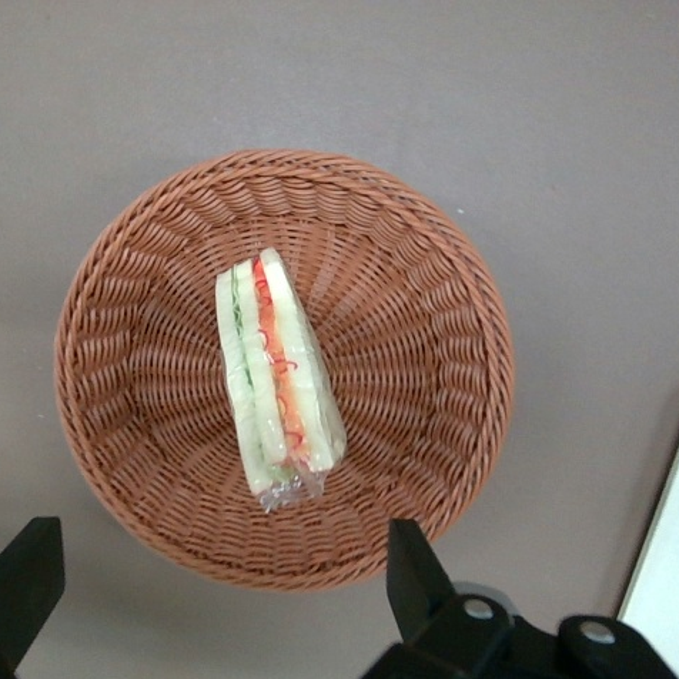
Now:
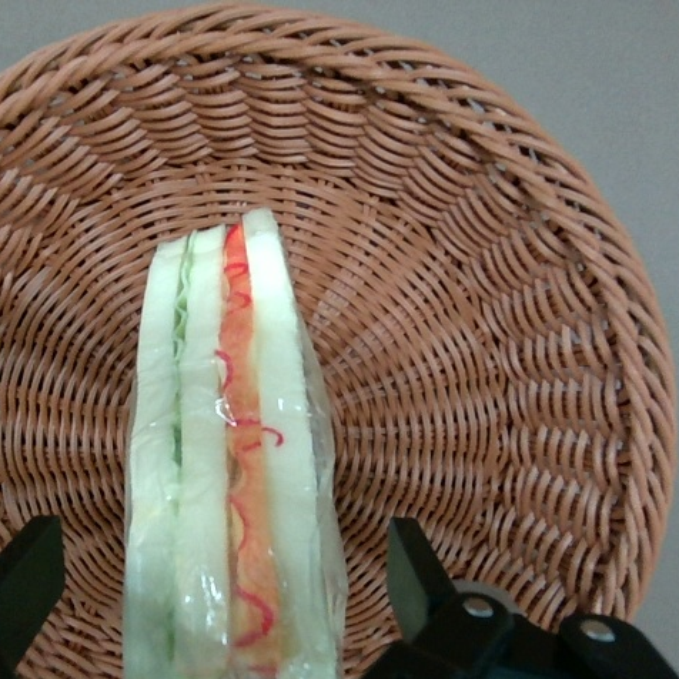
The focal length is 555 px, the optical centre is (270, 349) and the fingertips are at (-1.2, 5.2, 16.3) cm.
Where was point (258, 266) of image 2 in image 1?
[272, 280]
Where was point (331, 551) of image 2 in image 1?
[326, 412]
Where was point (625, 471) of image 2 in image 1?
[488, 388]
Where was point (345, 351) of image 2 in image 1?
[330, 315]
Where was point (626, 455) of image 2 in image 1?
[488, 380]
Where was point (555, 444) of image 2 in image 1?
[457, 369]
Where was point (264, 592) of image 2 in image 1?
[297, 429]
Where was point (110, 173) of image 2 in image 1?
[182, 240]
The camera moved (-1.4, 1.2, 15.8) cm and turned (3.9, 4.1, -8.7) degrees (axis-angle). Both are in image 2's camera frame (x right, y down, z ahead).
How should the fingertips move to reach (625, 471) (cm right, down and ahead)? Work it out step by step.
Match in image 1: (488, 388)
Lens distortion: small
Without the rotation = (488, 388) rotated by (-3.9, -4.1, 8.7) degrees = (434, 454)
Disparity in x = 434 - 625 = -191 px
Pixels from centre = 434 - 270 = 164 px
Depth = (focal length * move right - pixels from centre * move ahead) / disparity = (555 * (-1.4) - 164 * 15.8) / (-191) = (-777 - 2591.2) / (-191) = -3368.2 / (-191) = 17.6 cm
Right of the camera = (x - centre x) * depth / focal length = (625 - 270) * 17.6 / 555 = 11.3 cm
Down from the camera = (y - centre y) * depth / focal length = (471 - 349) * 17.6 / 555 = 3.9 cm
From the fingertips = (right, down, depth) - fingertips = (11.3, 3.9, 17.6) - (-1.2, 5.2, 16.3) = (12.5, -1.3, 1.3) cm
Between the fingers? no
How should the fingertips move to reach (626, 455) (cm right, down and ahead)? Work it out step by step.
Match in image 1: (488, 380)
Lens distortion: small
Without the rotation = (488, 380) rotated by (-3.9, -4.1, 8.7) degrees = (435, 446)
Disparity in x = 435 - 626 = -191 px
Pixels from centre = 435 - 270 = 165 px
Depth = (focal length * move right - pixels from centre * move ahead) / disparity = (555 * (-1.4) - 165 * 15.8) / (-191) = (-777 - 2607) / (-191) = -3384 / (-191) = 17.7 cm
Right of the camera = (x - centre x) * depth / focal length = (626 - 270) * 17.7 / 555 = 11.4 cm
Down from the camera = (y - centre y) * depth / focal length = (455 - 349) * 17.7 / 555 = 3.4 cm
From the fingertips = (right, down, depth) - fingertips = (11.4, 3.4, 17.7) - (-1.2, 5.2, 16.3) = (12.6, -1.8, 1.4) cm
Between the fingers? no
